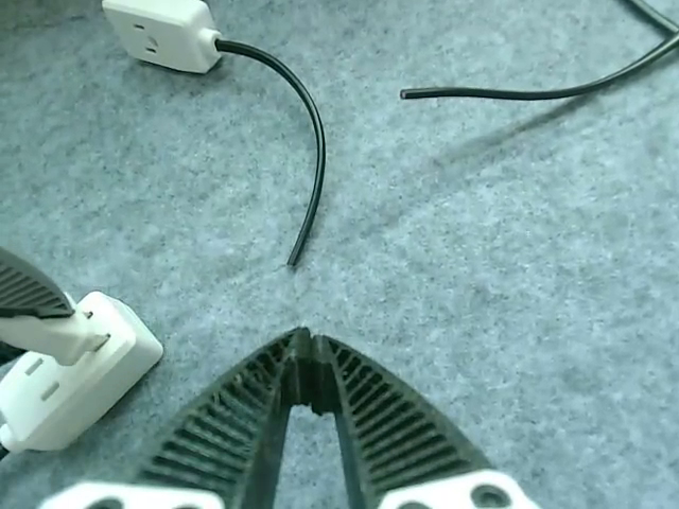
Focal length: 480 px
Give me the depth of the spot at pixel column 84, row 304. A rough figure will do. around 7 inches
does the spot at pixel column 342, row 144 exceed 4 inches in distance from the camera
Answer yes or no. yes
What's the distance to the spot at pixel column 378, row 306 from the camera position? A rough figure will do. around 7 inches
